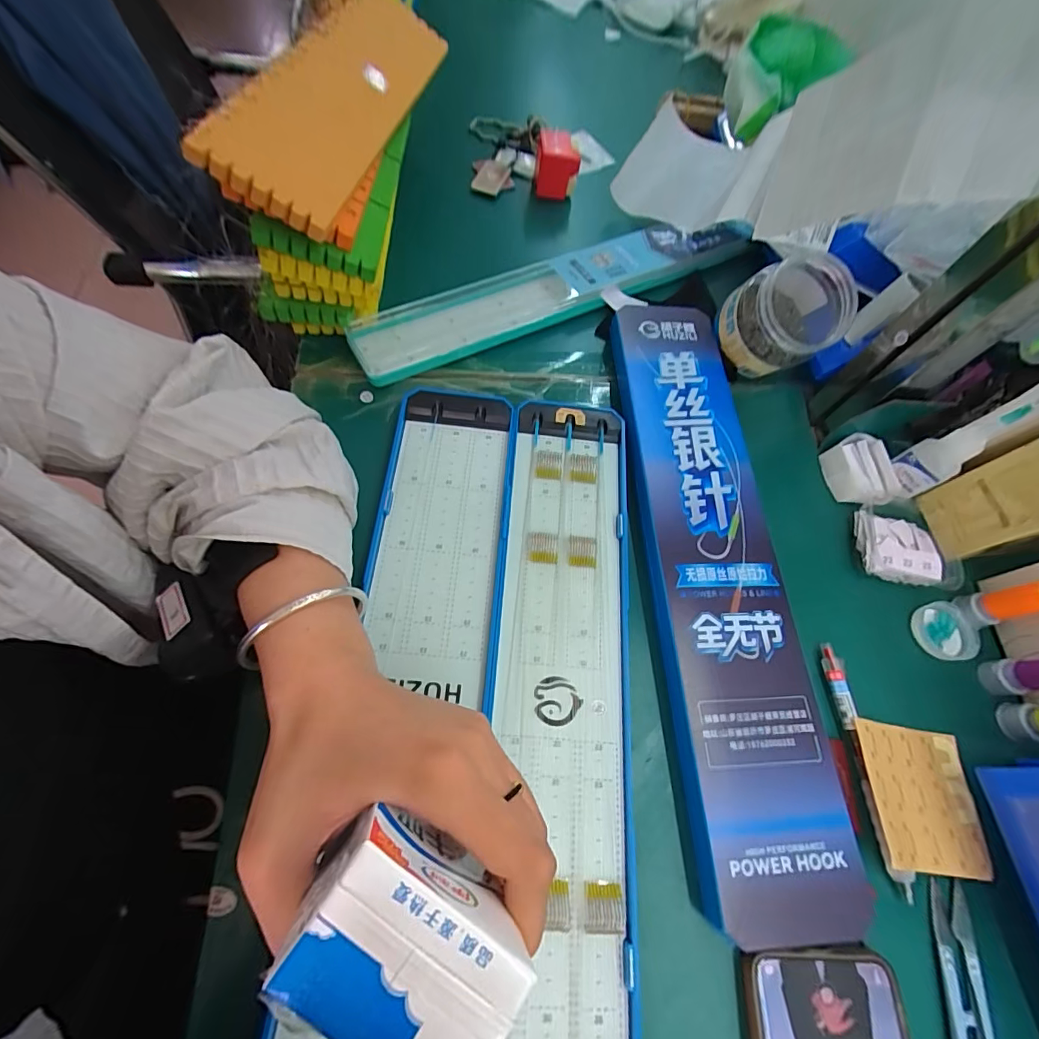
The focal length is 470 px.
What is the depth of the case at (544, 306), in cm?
43.7
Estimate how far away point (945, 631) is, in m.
0.33
